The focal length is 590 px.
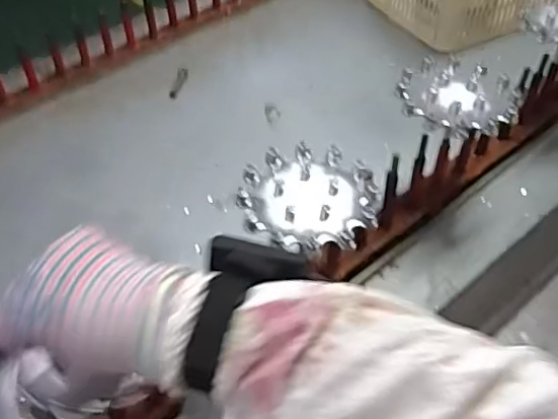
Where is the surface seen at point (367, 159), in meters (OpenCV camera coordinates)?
(0.141, -0.084, 0.953)

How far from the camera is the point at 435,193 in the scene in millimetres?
831

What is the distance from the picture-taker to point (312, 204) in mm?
626

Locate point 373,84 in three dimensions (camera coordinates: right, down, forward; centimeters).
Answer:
(16.7, -22.6, 104.2)

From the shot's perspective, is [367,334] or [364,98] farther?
[364,98]

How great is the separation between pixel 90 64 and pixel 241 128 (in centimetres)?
34.3

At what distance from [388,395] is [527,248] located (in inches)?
25.28

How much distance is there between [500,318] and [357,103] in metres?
0.41

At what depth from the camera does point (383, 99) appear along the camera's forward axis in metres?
1.01

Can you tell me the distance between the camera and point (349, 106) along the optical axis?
1016 mm

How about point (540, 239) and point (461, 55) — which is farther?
point (461, 55)

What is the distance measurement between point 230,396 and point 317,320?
66 mm

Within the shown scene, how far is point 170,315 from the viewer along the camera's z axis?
13.63 inches

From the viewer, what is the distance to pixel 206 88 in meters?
1.05

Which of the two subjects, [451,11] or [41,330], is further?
[451,11]

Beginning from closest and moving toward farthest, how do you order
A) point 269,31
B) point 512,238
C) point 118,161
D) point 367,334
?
1. point 367,334
2. point 512,238
3. point 118,161
4. point 269,31

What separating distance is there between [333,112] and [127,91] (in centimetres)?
37.9

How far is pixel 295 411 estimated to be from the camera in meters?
0.32

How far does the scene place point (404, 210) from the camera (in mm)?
820

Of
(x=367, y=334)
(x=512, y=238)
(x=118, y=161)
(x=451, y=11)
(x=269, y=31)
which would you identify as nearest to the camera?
(x=367, y=334)

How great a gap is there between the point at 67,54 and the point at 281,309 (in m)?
0.89

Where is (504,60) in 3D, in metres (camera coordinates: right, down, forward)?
(0.417, -0.279, 1.085)

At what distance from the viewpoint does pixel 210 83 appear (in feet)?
3.48
